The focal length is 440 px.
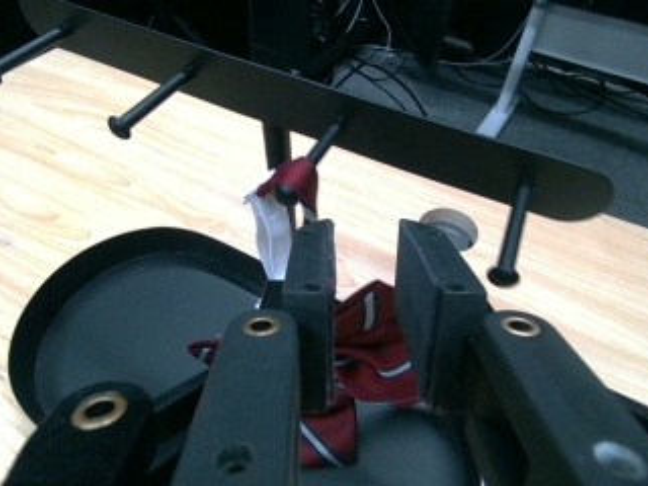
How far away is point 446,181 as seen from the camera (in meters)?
0.156

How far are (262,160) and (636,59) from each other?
135.4cm

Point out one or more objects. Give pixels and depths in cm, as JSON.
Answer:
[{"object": "dark red striped necktie", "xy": [371, 337], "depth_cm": 20.4}, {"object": "black peg rack", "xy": [327, 96], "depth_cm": 15.2}]

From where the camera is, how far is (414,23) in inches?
59.93

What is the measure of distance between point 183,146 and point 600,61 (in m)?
1.377

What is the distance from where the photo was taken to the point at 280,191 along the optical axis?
0.444 feet

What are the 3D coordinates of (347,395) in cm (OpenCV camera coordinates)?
(1.3, 8.4, 24.3)

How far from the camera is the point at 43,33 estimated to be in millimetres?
200

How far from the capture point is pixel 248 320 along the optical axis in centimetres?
7.2

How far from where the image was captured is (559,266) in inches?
13.51

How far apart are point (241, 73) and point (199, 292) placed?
0.651ft

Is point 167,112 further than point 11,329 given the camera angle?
Yes

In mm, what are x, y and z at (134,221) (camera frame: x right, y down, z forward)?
(-160, -18, 373)

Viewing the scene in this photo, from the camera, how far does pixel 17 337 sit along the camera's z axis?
0.895 feet

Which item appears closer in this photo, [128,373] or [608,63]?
[128,373]

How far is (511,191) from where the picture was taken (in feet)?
0.483

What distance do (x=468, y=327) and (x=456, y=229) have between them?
30.7 cm

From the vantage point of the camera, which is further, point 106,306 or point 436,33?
point 436,33
